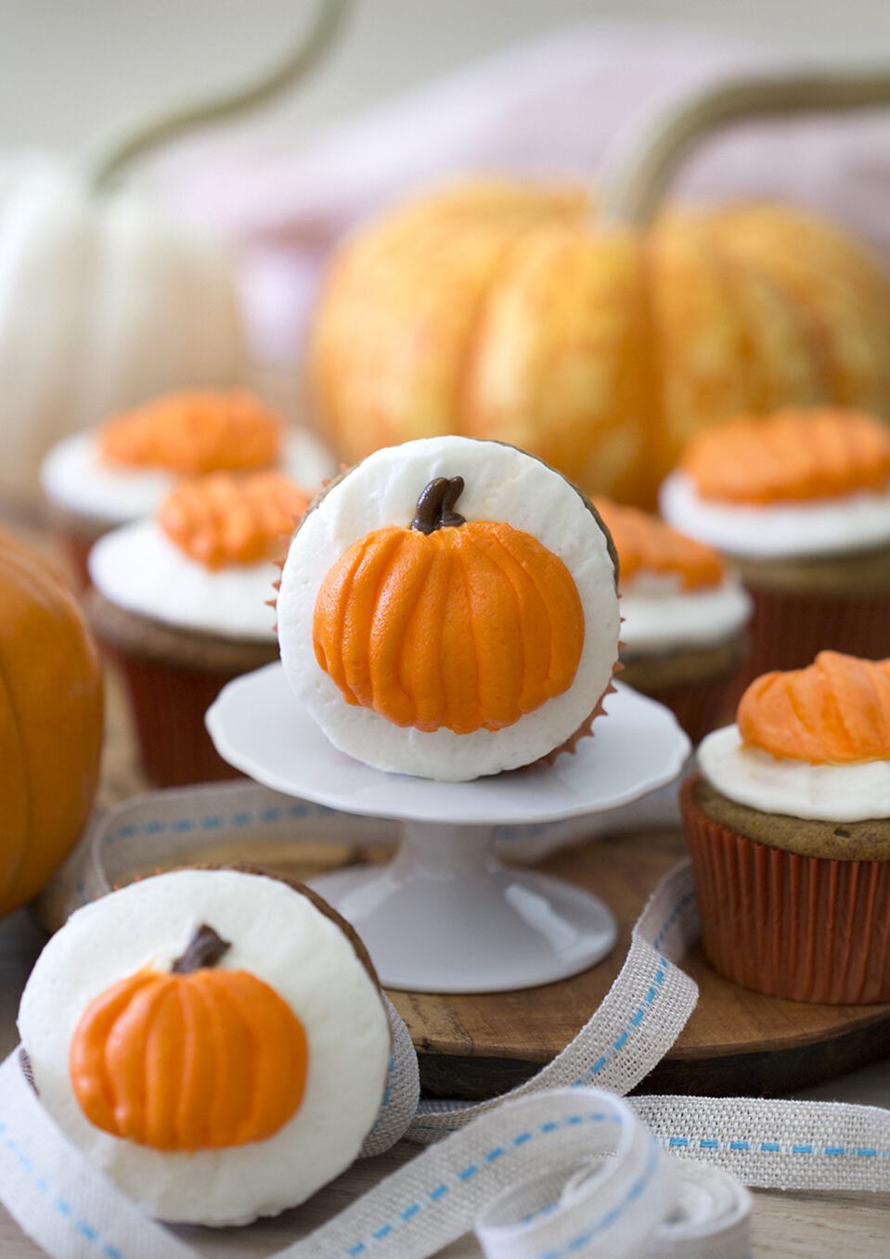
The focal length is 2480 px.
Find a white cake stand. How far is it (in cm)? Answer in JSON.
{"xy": [452, 838], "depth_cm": 54.3}
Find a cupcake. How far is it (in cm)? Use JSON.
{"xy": [208, 1043], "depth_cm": 43.2}
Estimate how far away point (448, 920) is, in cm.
53.6
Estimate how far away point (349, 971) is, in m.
0.45
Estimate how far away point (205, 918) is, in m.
0.45
